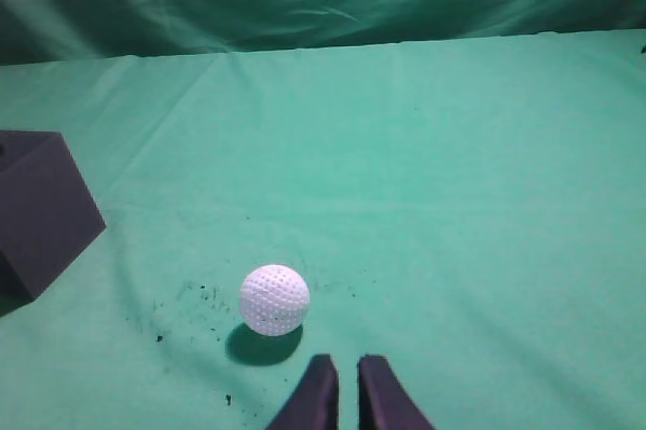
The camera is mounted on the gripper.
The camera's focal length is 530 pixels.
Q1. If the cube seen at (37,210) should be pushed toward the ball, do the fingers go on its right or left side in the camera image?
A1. left

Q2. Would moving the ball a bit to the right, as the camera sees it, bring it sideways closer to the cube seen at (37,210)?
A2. no

